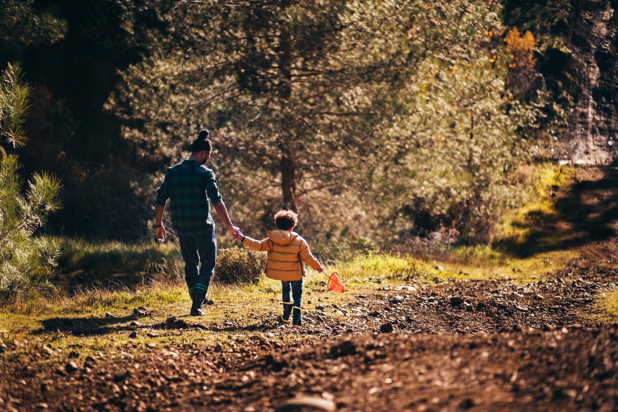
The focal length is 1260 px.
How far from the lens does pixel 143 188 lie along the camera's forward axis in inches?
1410

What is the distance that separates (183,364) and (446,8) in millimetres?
18102

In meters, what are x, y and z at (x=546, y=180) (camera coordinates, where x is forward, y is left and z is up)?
(39.53, -7.45, 0.79)

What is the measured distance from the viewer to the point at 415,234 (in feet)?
118

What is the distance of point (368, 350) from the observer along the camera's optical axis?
9.33m

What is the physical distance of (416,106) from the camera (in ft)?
89.3

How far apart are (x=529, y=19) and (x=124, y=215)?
56.1 feet

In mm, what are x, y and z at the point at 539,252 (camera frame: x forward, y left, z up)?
(31422, -5748, -1160)

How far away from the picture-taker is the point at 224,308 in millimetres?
16062

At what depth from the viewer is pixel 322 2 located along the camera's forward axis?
2603 centimetres

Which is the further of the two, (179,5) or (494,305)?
(179,5)

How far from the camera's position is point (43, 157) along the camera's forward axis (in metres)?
36.0

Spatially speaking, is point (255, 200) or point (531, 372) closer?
point (531, 372)

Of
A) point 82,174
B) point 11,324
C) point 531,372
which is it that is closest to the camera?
point 531,372

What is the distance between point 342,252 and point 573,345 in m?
19.1

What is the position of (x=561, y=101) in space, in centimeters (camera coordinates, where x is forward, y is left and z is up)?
(4544, -909, 375)

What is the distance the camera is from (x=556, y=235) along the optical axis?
1313 inches

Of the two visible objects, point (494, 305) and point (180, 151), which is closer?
point (494, 305)

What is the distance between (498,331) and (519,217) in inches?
843

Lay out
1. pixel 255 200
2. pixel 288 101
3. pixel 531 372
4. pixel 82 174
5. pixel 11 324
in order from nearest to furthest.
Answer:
1. pixel 531 372
2. pixel 11 324
3. pixel 288 101
4. pixel 255 200
5. pixel 82 174

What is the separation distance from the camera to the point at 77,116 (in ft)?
126

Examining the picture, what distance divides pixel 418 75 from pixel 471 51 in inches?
122

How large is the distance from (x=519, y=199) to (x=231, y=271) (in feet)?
46.0
